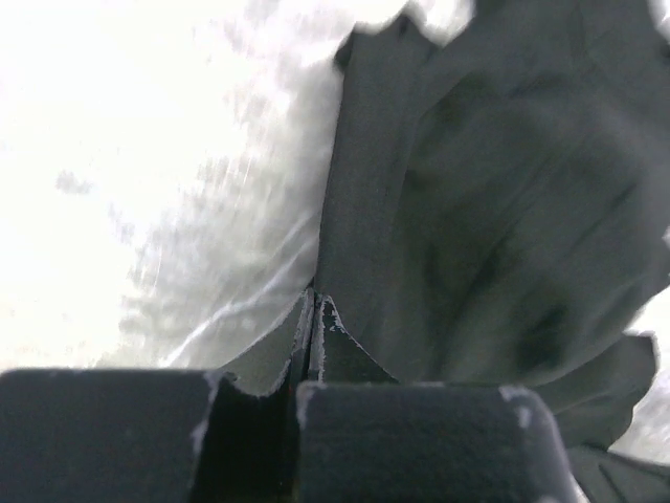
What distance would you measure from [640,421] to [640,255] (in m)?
0.227

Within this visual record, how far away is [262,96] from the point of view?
0.223m

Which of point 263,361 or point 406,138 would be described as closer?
point 263,361

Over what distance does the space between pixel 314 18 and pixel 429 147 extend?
10.0 centimetres

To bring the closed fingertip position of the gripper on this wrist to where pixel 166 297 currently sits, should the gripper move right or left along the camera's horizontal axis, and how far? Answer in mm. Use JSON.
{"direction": "left", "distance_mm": 86}

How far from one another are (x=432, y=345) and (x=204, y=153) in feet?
0.618

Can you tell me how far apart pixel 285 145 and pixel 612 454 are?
348 millimetres

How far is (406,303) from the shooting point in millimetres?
268

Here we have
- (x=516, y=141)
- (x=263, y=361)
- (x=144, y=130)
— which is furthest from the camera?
(x=516, y=141)

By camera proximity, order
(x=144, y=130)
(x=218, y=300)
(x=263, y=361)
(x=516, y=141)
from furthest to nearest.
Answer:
(x=516, y=141)
(x=218, y=300)
(x=144, y=130)
(x=263, y=361)

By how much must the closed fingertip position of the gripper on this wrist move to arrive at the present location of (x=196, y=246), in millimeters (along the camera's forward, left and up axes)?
(76, 70, 22)

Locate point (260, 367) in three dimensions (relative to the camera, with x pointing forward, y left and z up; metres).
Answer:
(0.081, 0.014, -0.022)

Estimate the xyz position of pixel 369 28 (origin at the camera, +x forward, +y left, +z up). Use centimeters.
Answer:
(23.4, -2.0, 13.0)

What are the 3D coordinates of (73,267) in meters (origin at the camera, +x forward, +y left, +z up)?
(0.206, 0.132, -0.007)

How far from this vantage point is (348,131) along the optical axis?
0.761 feet

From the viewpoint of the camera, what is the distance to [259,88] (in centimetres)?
22.1

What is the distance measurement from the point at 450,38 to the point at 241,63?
13.3cm

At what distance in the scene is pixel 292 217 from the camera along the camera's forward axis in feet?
0.794

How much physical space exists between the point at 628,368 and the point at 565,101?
0.703 feet

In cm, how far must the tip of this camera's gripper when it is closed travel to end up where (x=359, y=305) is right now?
10.2

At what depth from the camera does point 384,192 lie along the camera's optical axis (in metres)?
0.247

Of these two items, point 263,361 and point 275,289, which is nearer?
point 263,361

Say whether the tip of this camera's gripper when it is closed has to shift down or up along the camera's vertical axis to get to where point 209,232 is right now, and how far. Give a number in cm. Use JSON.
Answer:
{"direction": "up", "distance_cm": 3.0}

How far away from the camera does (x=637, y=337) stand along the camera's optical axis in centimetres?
33.1

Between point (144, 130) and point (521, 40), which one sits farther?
point (521, 40)

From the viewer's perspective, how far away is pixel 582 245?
288 millimetres

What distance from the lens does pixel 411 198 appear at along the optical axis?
0.258m
